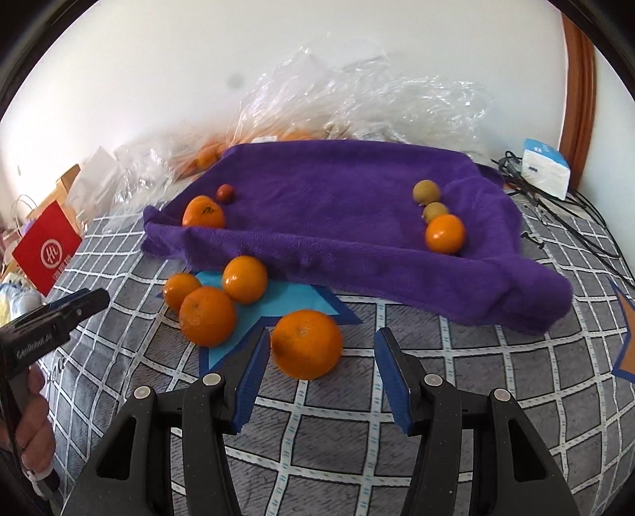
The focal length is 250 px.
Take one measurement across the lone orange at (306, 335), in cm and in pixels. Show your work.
True size ≈ 3.9 cm
Edge pixels: (306, 309), (306, 380)
Size in pixels = 380 - 309 = 71 px
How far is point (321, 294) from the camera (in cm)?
17.3
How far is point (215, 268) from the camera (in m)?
0.187
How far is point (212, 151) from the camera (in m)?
0.385
